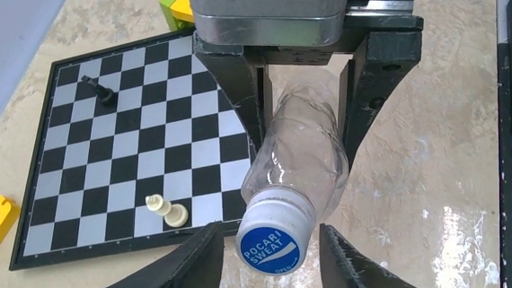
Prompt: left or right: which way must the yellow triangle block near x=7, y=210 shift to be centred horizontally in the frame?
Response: right

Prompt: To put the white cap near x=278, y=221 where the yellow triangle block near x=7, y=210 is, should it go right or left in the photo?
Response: left

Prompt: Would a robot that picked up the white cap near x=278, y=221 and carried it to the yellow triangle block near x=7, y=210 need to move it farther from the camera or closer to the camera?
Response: farther

